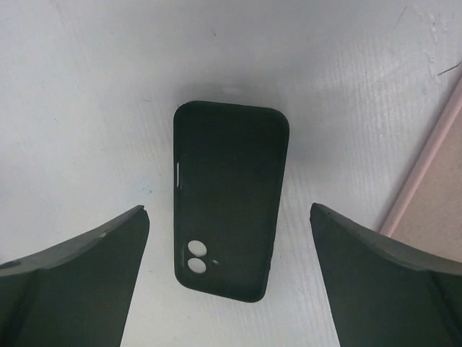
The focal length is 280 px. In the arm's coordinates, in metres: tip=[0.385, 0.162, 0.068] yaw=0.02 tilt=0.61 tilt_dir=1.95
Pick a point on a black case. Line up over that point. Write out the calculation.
Black case: pixel (229, 150)
Spot straight below the gripper: (247, 180)
Offset right in the image ~ -0.012 m
Offset up in the image ~ 0.021 m
Image right, in the arm's axes = (cos(yaw), sin(yaw)) = (cos(0.02), sin(0.02)) = (1.000, 0.020)
Image up, in the arm's axes = (-sin(yaw), cos(yaw)) = (-0.020, 1.000)
Move = offset right * image right + offset up * image up = -0.012 * (1.000, 0.020) + 0.021 * (-0.020, 1.000) = (-0.012, 0.021) m
New position = tip + move = (0.385, 0.162) + (-0.012, 0.021) = (0.373, 0.183) m
Distance to move = sqrt((-0.012)**2 + 0.021**2) = 0.024 m
Lined up before the move (within 0.02 m)? 0.024 >= 0.02, so no
